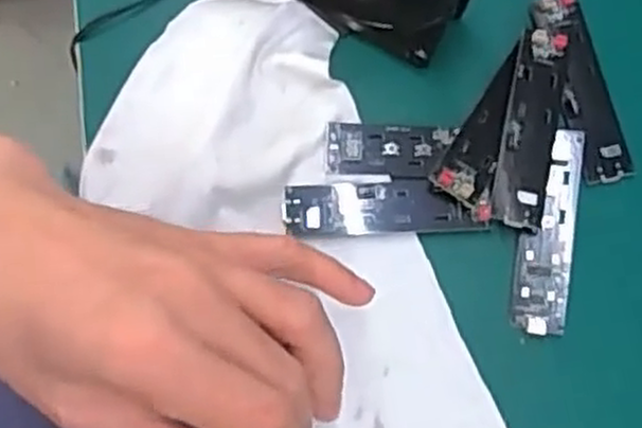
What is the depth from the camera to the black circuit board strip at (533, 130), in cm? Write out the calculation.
Opposite edges: (550, 30), (513, 230)
Real size parallel to the image plane ≈ 9.2 cm
Apparent size = √((550 − 513)² + (230 − 30)²) = 203 px
Focal length ≈ 820 px
Depth = focal length × real size / apparent size = 820 × 9.2 / 203 = 37.2 cm
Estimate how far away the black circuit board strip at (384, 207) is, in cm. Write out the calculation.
Opposite edges: (282, 218), (482, 219)
Real size parallel to the image plane ≈ 8.8 cm
Apparent size = √((482 − 282)² + (219 − 218)²) = 200 px
Depth = focal length × real size / apparent size = 820 × 8.8 / 200 = 36.1 cm
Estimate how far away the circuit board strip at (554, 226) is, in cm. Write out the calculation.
Opposite edges: (559, 129), (534, 337)
Real size parallel to the image plane ≈ 9.2 cm
Apparent size = √((559 − 534)² + (337 − 129)²) = 209 px
Depth = focal length × real size / apparent size = 820 × 9.2 / 209 = 36.1 cm
